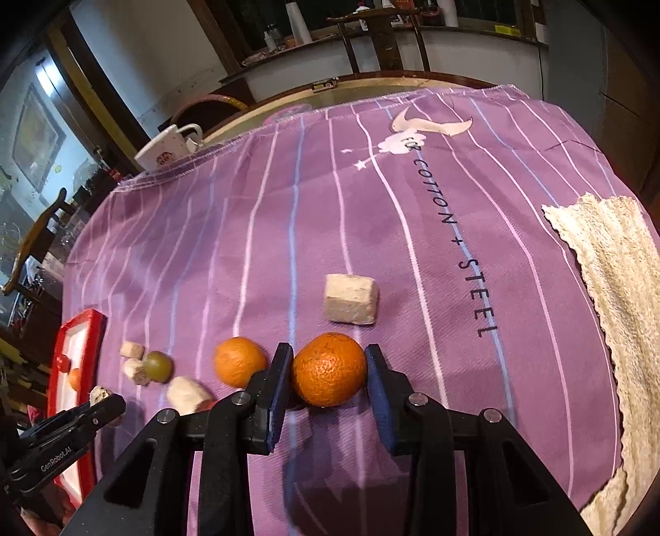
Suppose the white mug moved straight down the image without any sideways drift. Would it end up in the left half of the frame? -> yes
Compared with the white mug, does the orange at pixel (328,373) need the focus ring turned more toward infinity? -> no
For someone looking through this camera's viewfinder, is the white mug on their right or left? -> left
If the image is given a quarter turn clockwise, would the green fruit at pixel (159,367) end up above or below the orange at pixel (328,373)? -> above
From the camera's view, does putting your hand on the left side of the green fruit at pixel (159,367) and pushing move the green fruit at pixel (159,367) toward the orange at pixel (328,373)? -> yes
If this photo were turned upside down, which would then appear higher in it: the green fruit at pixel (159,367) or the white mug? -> the green fruit
